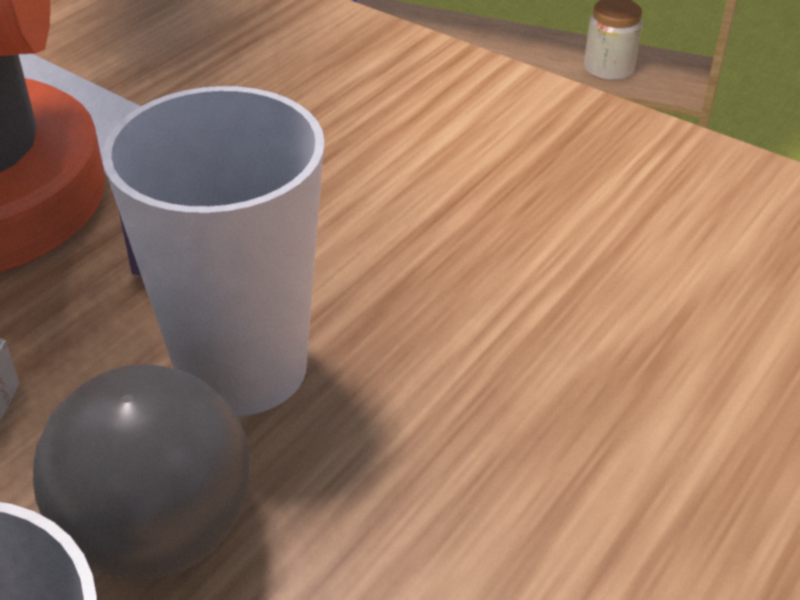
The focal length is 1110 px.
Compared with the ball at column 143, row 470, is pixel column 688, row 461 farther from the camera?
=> Yes
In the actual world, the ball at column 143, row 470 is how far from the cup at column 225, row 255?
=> 78mm
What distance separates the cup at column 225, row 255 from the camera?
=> 375mm
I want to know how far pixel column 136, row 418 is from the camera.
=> 348mm
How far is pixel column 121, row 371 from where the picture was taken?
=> 367mm
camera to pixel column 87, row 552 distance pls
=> 352mm
